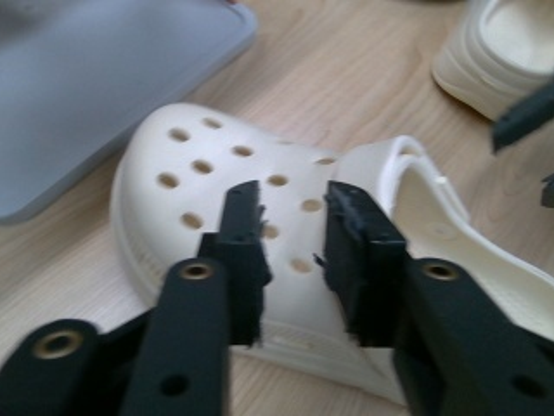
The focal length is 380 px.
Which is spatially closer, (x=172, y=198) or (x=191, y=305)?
(x=191, y=305)

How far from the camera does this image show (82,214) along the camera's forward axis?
216 millimetres

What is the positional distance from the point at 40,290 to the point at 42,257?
19mm

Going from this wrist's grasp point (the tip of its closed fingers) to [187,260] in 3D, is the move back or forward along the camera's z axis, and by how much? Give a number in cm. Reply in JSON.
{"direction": "back", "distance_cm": 3.7}

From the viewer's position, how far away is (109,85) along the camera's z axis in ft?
0.811

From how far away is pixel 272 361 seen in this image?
0.659 feet

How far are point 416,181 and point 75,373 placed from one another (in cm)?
15.0

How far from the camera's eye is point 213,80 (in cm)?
27.8

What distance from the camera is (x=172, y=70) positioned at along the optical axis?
263 mm

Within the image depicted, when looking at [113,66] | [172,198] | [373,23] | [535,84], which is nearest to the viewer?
[172,198]

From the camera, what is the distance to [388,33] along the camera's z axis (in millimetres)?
341

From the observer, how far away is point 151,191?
0.542 feet

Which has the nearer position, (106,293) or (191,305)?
(191,305)

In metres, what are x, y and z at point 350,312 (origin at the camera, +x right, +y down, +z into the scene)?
(0.016, 0.023, 0.084)

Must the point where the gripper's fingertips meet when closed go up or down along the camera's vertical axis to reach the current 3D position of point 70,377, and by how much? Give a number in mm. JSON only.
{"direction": "down", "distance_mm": 17}

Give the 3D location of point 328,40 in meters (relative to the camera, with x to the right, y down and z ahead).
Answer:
(0.043, -0.143, 0.322)

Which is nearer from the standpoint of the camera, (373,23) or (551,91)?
(551,91)

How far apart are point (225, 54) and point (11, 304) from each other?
214 millimetres

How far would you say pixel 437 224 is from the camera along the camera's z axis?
17.4 cm

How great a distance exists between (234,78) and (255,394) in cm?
21.5

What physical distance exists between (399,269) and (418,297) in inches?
0.44

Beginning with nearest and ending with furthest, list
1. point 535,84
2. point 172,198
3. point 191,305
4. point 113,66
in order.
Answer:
point 191,305, point 172,198, point 113,66, point 535,84

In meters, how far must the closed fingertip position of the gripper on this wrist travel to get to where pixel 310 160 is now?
0.074

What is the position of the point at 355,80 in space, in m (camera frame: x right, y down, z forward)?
(0.063, -0.103, 0.308)

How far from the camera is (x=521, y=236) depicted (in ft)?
0.906

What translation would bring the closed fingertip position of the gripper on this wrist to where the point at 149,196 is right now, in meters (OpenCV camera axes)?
(-0.061, -0.011, 0.052)

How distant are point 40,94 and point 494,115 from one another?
1.093ft
